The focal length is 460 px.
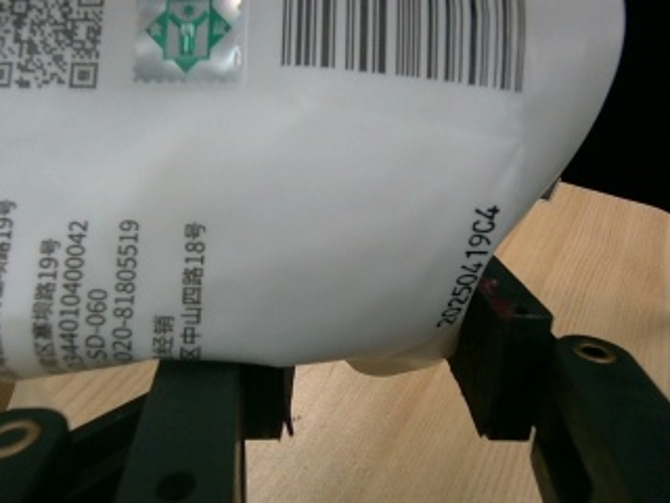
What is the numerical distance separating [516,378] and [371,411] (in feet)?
0.41

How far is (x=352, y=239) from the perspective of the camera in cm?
6.3

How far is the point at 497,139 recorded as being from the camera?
0.209ft

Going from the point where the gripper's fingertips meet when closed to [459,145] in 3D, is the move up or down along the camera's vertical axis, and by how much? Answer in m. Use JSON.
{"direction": "up", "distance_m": 0.022}

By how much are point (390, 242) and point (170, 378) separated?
37 mm

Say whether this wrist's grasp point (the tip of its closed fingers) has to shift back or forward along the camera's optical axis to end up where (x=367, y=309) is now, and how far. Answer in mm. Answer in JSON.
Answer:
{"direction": "back", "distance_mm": 46}

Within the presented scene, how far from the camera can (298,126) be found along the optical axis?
0.06 m

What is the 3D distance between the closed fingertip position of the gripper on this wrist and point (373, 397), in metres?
0.10

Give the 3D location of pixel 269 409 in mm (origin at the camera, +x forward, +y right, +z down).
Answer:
(72, -11, 25)

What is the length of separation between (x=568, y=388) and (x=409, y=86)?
0.159ft

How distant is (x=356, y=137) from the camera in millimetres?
61

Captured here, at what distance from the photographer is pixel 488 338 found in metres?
0.07

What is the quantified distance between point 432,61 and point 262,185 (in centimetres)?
2.9

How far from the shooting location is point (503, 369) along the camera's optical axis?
7.3 cm

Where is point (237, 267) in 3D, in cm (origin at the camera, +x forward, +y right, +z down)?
(6.2, -1.3, 0.2)

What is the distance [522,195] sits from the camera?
0.218 feet

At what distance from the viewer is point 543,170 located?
0.07 m

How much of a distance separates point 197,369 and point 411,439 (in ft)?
0.45

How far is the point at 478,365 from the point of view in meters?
0.08

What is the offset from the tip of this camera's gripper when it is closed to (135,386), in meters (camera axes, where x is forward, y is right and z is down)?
(0.080, -0.093, 0.051)

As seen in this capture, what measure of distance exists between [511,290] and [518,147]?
26 mm

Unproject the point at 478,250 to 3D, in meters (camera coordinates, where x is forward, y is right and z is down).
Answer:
(0.068, 0.021, 0.000)
